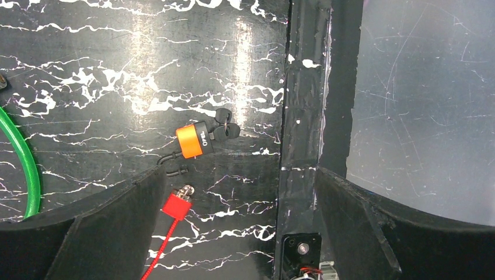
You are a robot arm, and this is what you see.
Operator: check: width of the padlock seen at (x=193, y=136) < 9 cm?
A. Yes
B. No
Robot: A
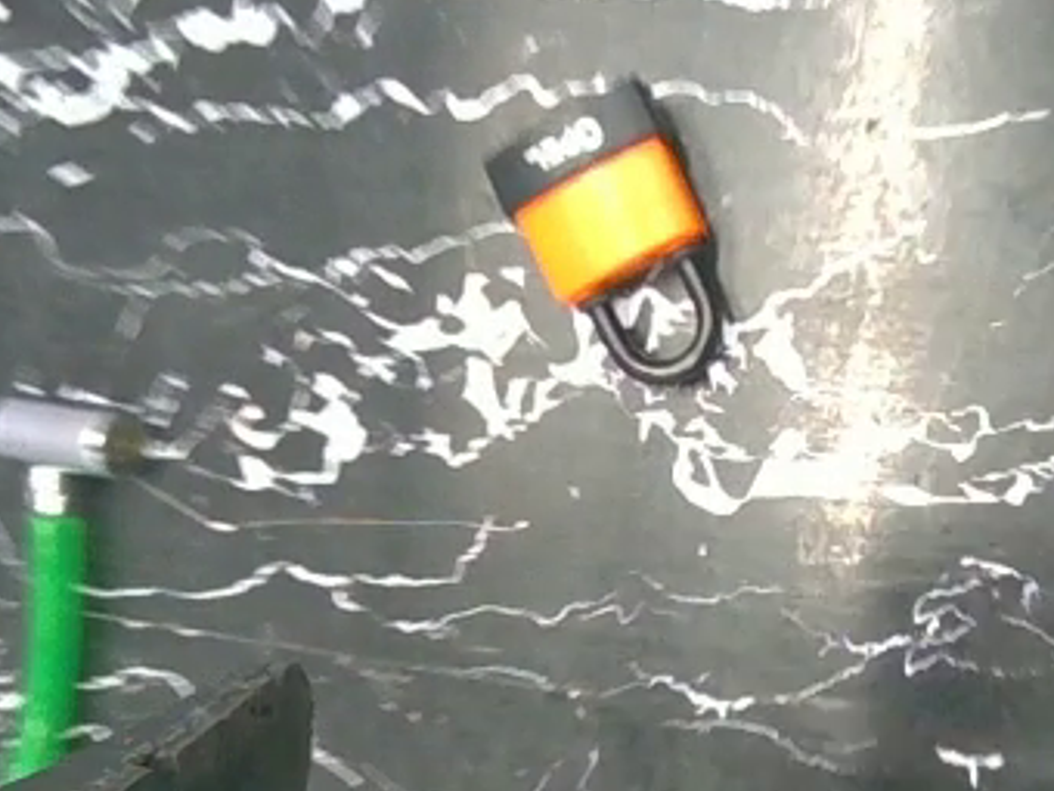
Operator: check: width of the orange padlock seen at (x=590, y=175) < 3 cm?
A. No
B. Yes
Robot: A
